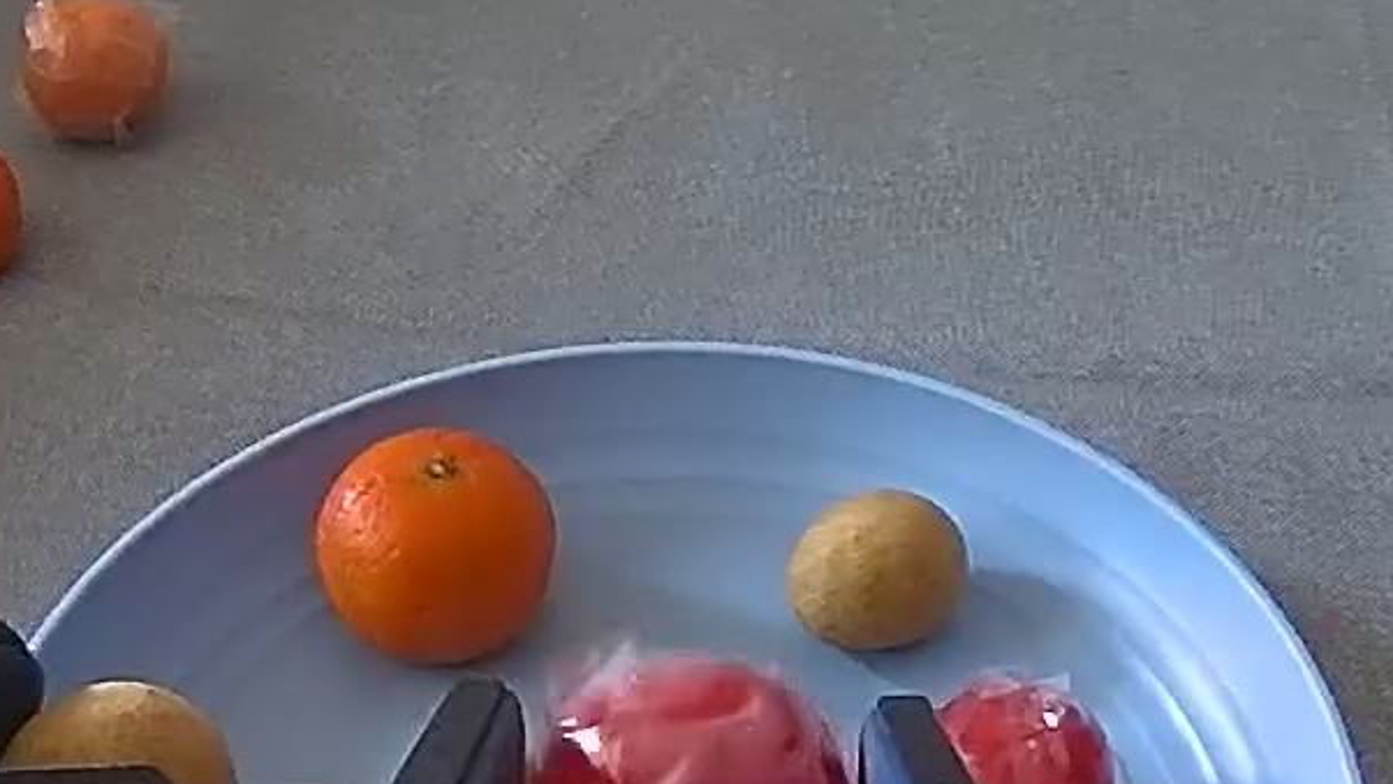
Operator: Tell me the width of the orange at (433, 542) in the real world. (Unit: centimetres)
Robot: 4 cm.
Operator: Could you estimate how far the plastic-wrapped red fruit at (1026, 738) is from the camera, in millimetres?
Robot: 233 mm.
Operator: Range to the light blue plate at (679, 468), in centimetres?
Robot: 31 cm.
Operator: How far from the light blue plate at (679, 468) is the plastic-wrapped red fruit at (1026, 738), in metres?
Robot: 0.09 m.
